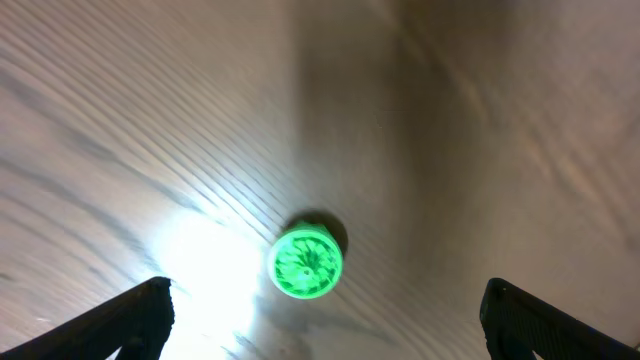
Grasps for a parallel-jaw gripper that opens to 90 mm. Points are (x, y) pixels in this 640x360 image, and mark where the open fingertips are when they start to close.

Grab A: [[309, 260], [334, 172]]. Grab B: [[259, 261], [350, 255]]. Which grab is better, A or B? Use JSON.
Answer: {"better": "B", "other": "finger_hits_object"}

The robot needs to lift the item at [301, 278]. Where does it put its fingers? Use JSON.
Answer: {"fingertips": [[256, 258], [352, 251]]}

